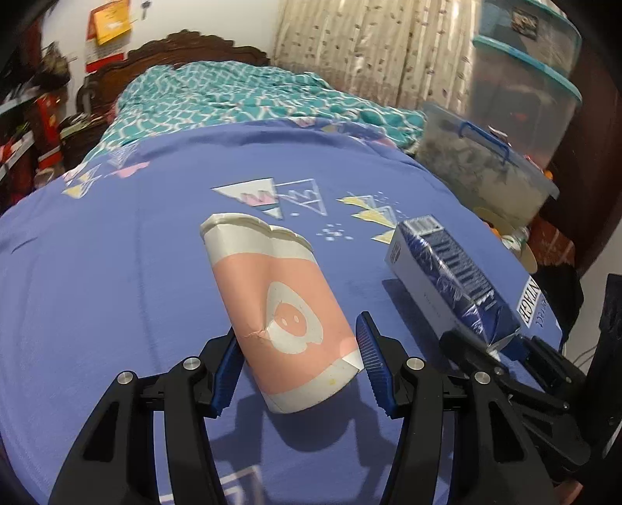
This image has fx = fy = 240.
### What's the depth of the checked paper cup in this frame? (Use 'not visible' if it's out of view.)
not visible

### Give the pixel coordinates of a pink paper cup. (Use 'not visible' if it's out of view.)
(x=278, y=311)

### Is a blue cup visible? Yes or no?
no

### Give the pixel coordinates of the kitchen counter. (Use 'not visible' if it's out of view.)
not visible

